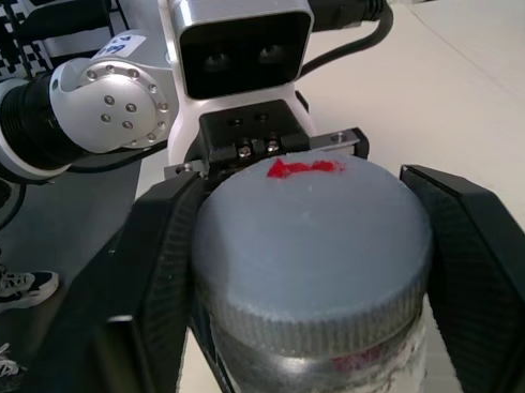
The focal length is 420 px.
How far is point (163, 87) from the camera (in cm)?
22.4
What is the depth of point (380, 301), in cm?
6.9
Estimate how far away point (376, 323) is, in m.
0.069
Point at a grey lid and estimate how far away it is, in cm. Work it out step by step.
Pixel: (312, 260)
Opposite edges: (193, 253), (430, 253)
Apparent span = 430 - 193 = 237 px
Real span ≈ 4.4 cm
Depth = focal length * real span / apparent span = 420 * 4.4 / 237 = 7.8 cm
